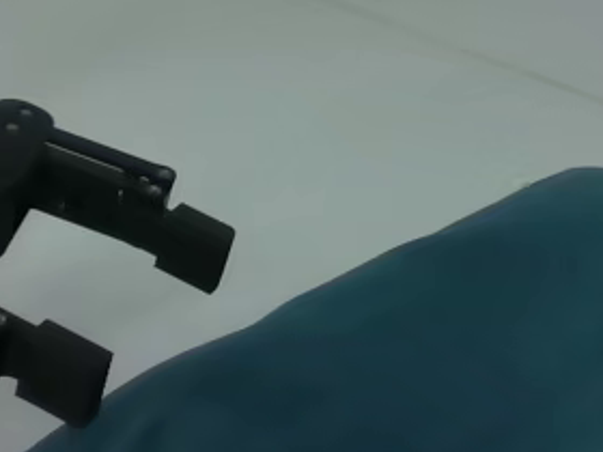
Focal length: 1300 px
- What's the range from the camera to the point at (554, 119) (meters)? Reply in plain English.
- The estimated depth of the point at (554, 119) from the camera is 0.594 m.
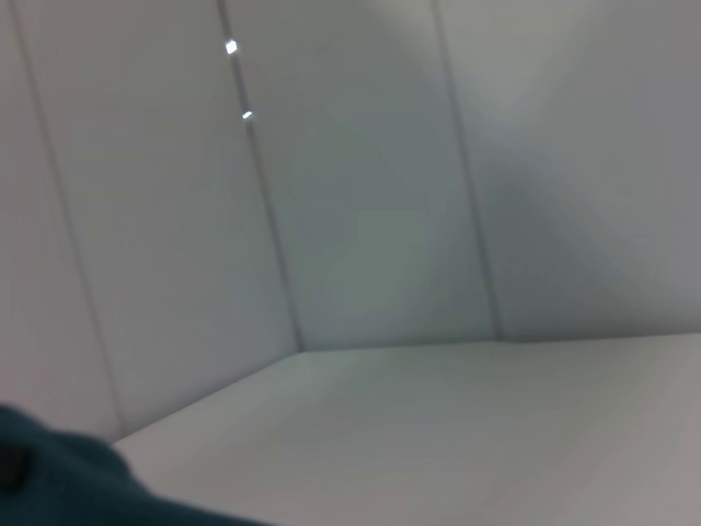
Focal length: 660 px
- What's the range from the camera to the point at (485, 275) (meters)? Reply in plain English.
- The estimated depth of the point at (485, 275) from the camera is 1.012 m.
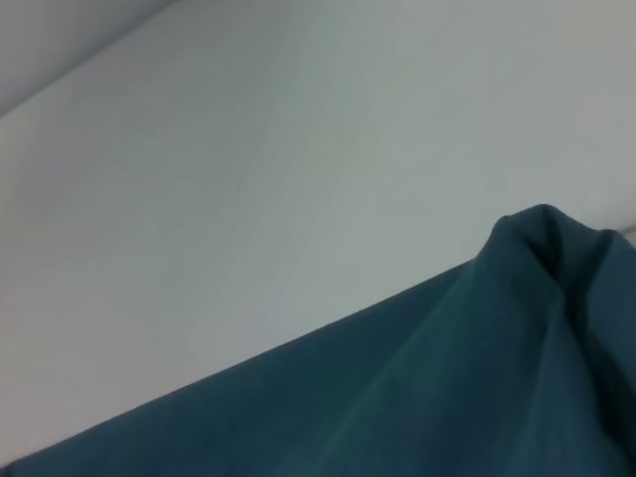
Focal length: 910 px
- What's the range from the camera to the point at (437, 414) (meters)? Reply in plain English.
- The estimated depth of the point at (437, 414) from the camera is 0.313 m.
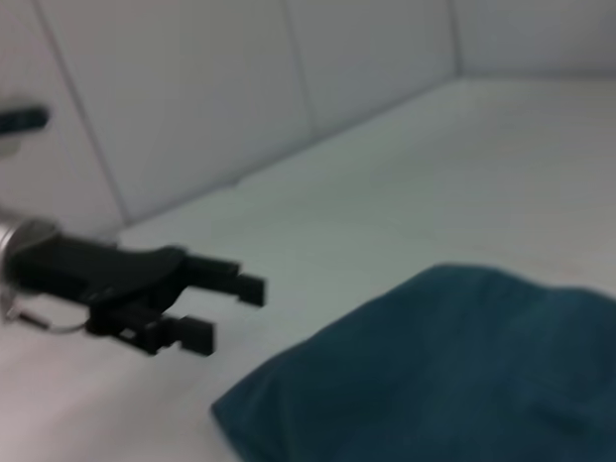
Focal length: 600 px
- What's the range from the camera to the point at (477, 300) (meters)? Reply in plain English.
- The estimated depth of the point at (477, 300) from the camera is 0.529 m.
